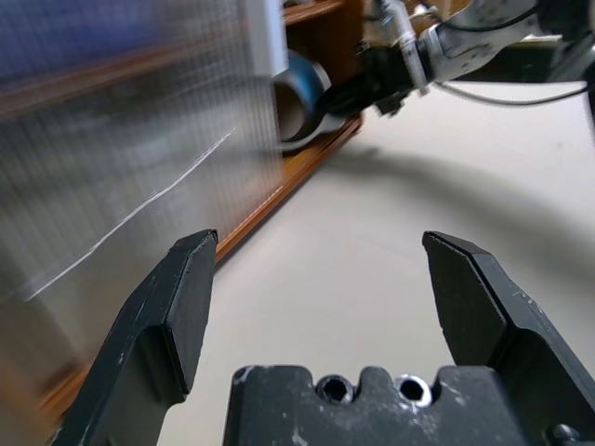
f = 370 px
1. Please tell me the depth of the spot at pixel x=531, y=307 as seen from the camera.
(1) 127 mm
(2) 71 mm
(2)
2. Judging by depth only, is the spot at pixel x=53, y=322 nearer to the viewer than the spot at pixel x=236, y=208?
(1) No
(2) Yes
(2)
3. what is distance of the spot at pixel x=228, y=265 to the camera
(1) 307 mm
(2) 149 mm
(1)
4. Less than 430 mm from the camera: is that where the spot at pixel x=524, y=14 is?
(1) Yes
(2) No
(1)
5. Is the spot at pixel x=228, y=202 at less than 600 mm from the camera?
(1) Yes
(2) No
(1)
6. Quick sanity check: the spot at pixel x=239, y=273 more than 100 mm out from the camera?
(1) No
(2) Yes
(2)
